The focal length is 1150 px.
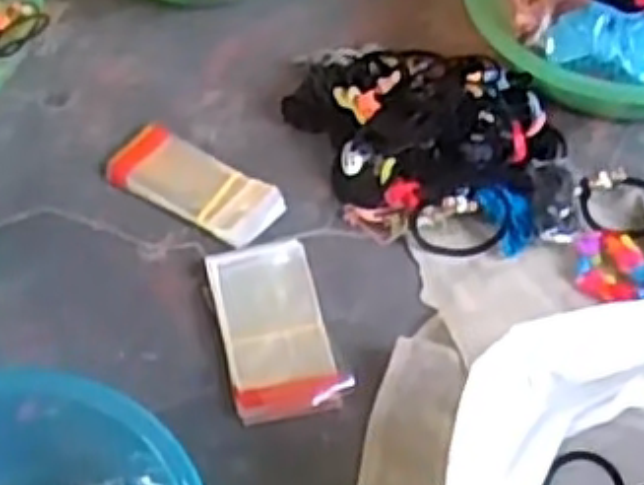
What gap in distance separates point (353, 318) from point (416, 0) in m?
0.333

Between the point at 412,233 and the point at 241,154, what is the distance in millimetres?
148

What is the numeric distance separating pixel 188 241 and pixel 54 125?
166mm

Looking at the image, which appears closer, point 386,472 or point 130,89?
point 386,472

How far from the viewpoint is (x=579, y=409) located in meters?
0.602

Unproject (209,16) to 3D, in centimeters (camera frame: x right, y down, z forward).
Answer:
(-9.4, -19.0, 95.9)

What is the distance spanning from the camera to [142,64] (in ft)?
3.002

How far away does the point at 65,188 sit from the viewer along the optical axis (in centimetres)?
82.5

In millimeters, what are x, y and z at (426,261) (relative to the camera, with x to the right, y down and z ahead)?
(70, 12, 784)

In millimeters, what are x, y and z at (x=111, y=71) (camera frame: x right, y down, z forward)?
(-169, -137, 912)

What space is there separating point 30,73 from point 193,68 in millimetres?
132

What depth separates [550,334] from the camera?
1.953 feet

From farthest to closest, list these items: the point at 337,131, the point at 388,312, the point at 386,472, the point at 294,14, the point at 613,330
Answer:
the point at 294,14, the point at 337,131, the point at 388,312, the point at 386,472, the point at 613,330

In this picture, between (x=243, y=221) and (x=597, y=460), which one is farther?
(x=243, y=221)

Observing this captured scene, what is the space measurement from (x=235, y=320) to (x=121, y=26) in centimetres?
33.0

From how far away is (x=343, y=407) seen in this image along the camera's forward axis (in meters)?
0.711

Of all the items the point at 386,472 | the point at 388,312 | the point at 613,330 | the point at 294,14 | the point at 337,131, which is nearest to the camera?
the point at 613,330

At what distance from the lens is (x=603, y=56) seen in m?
0.807

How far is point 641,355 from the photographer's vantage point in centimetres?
59.5

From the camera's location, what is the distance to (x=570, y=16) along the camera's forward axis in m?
0.810

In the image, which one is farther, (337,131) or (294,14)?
(294,14)

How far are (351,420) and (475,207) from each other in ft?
0.564

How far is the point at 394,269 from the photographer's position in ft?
2.555
